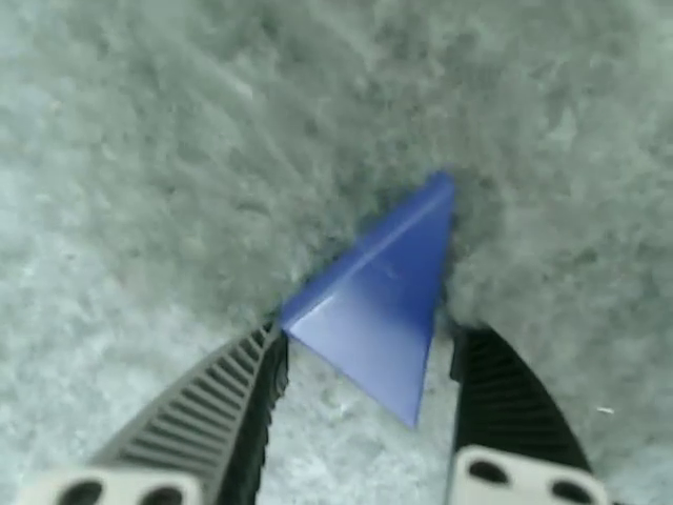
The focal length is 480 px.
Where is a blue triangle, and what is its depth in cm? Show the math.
Pixel: (365, 315)
Edge pixels: (315, 278), (436, 300)
Apparent span = sqrt((436 - 315)^2 + (300 - 278)^2) = 123 px
Actual span ≈ 2.7 cm
Distance = focal length * actual span / apparent span = 480 * 2.7 / 123 = 10.5 cm
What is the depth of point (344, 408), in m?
0.130
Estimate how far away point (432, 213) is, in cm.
9.8
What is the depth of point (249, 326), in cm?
11.5
